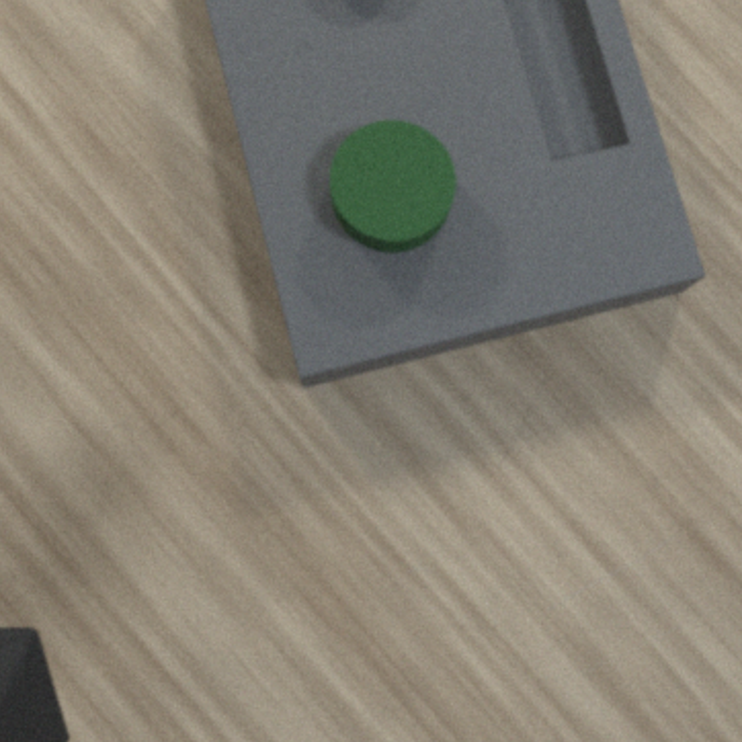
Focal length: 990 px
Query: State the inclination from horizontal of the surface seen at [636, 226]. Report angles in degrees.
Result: 0
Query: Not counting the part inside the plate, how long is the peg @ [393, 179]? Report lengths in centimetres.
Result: 1.5
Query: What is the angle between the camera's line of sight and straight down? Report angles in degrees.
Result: 9
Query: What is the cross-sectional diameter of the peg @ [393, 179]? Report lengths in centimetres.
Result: 4.1
